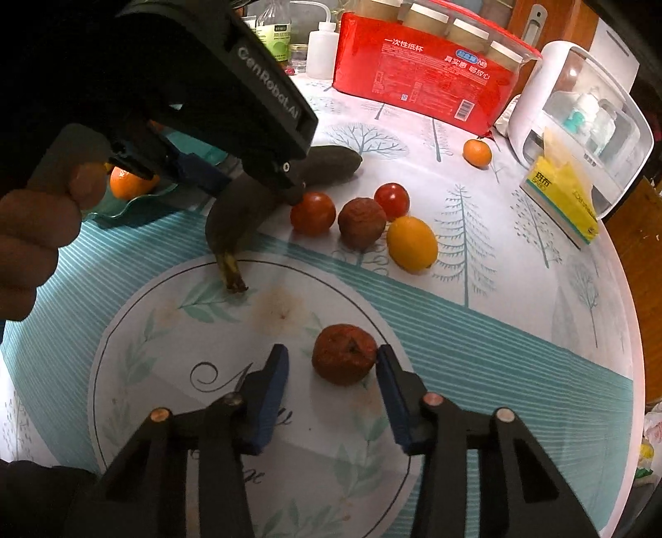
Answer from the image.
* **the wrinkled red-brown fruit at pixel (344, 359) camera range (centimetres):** 10.6
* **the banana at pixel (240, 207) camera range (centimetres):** 14.3
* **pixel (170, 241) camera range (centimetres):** 15.3
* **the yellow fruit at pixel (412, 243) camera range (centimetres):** 14.7
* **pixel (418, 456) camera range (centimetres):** 10.8
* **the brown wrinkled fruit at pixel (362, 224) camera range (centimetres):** 14.8
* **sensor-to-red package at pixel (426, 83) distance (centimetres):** 27.1
